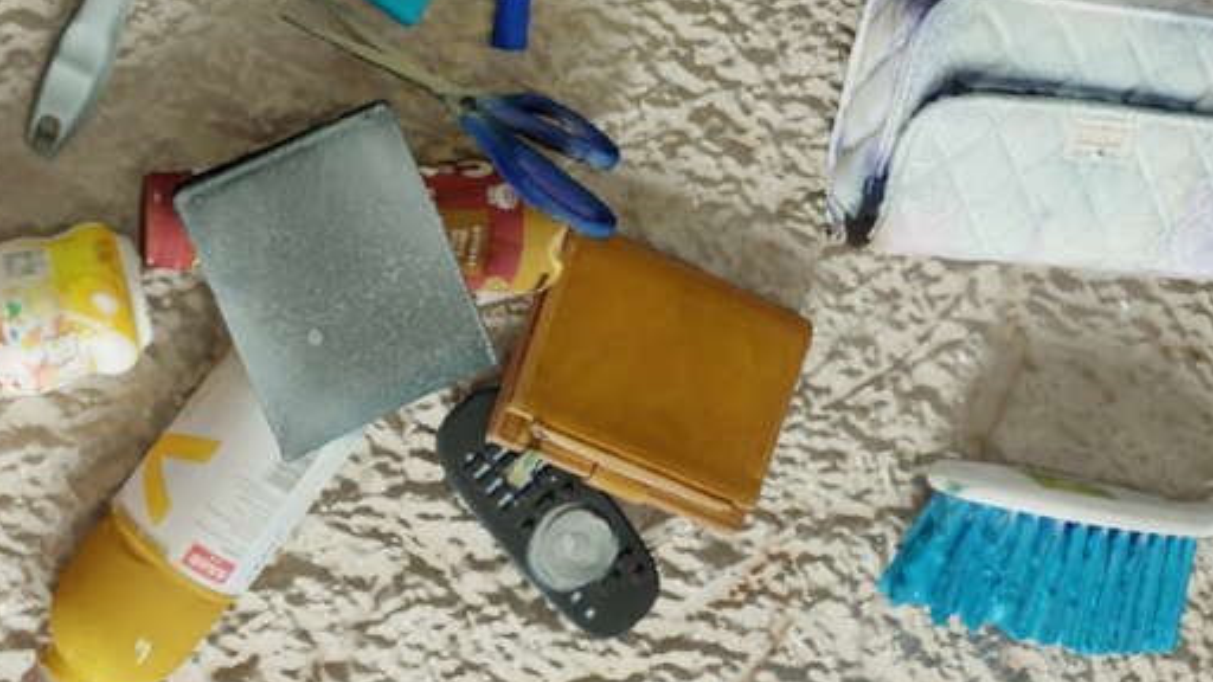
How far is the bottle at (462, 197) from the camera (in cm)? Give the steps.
Endpoints: (139, 200), (565, 240)
Physical size ≈ 17.9 cm
Apparent size = √((565 - 139)² + (240 - 200)²) = 428 px
Focal length ≈ 2170 px
Distance = focal length · physical size / apparent size = 2170 · 17.9 / 428 = 90.8 cm
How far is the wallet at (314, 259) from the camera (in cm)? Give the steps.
Endpoints: (273, 144), (392, 413)
Physical size ≈ 11.8 cm
Apparent size = √((392 - 273)² + (413 - 144)²) = 294 px
Distance = focal length · physical size / apparent size = 2170 · 11.8 / 294 = 87.1 cm
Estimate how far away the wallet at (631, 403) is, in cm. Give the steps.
Endpoints: (522, 325), (777, 438)
Physical size ≈ 12.3 cm
Apparent size = √((777 - 522)² + (438 - 325)²) = 279 px
Distance = focal length · physical size / apparent size = 2170 · 12.3 / 279 = 95.7 cm
